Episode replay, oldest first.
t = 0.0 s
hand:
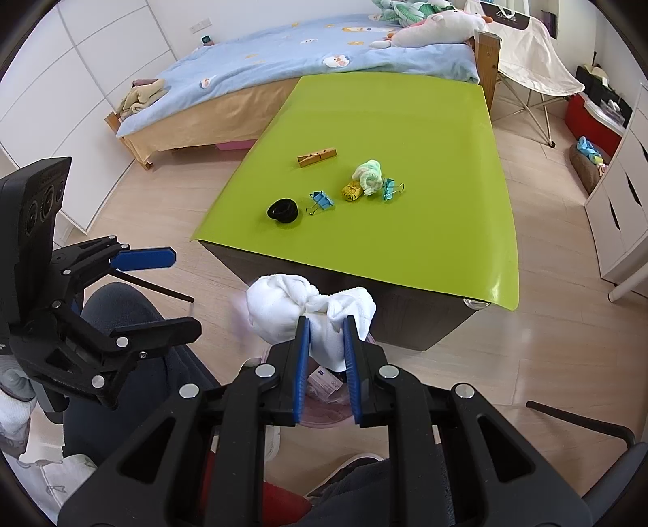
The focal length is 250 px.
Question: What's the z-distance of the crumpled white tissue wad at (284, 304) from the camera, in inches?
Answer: 5.4 inches

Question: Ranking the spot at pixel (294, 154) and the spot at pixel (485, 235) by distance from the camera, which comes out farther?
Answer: the spot at pixel (294, 154)

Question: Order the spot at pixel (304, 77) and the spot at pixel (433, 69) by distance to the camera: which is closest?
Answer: the spot at pixel (433, 69)

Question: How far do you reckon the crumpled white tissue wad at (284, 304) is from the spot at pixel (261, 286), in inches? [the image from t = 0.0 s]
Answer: 0.7 inches

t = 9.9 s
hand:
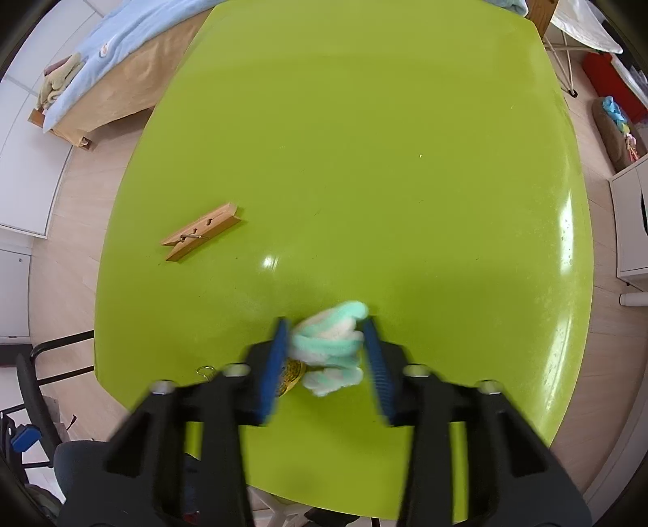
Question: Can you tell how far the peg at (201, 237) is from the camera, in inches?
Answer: 5.6 inches

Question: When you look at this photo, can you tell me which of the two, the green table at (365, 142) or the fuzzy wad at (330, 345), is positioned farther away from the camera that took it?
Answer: the green table

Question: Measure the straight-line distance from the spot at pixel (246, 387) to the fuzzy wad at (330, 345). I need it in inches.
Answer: 1.8 inches

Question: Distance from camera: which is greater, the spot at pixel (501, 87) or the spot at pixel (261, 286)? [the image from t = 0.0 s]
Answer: the spot at pixel (501, 87)

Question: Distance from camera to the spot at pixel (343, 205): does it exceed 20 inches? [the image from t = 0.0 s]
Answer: no

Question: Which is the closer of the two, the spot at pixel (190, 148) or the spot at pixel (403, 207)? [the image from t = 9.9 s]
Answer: the spot at pixel (403, 207)

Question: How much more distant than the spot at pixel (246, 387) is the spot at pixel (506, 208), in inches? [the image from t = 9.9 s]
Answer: 1.9 inches

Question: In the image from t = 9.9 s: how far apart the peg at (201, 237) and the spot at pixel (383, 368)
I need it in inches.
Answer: 5.0 inches

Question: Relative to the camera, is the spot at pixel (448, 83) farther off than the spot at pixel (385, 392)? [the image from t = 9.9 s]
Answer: yes

